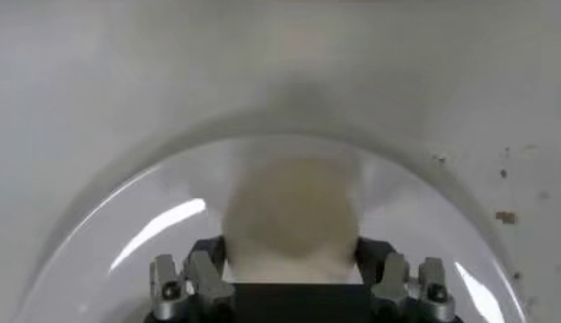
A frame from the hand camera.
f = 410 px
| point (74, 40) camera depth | 27.3 cm. |
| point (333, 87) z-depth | 28.2 cm. |
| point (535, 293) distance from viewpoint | 27.6 cm. |
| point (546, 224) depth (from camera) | 28.3 cm. |
